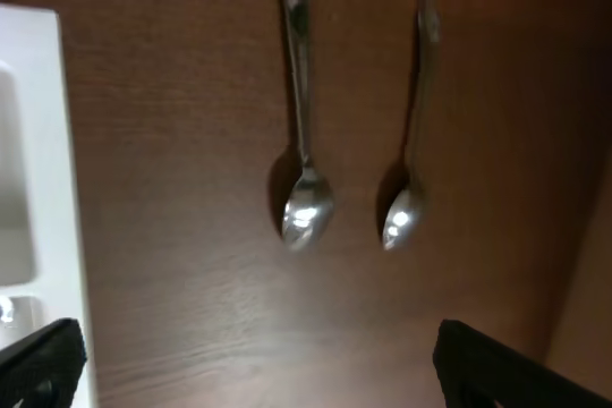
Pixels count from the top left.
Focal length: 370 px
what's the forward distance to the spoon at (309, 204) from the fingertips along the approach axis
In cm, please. 16.7 cm
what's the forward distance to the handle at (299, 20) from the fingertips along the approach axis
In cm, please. 18.4 cm
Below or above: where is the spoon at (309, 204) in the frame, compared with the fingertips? Above
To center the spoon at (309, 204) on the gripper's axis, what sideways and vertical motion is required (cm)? 3.8 cm right; 3.9 cm down
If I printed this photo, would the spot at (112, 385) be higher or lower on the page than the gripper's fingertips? Lower
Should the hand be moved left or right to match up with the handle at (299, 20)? Right
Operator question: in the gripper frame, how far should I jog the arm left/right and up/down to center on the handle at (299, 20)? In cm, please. 2.7 cm right; 7.9 cm up
